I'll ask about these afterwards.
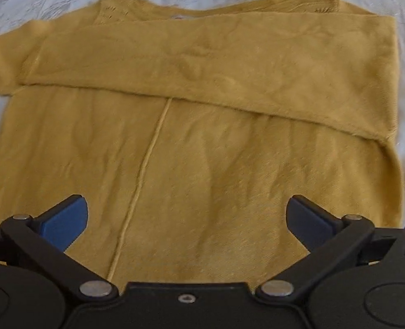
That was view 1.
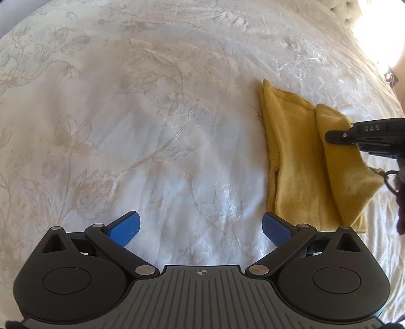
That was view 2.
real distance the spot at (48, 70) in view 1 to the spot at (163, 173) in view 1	8.4 in
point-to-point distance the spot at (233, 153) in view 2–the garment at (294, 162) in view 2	3.8 in
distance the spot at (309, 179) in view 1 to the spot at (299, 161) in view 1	0.6 in
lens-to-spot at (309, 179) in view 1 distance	7.7 in
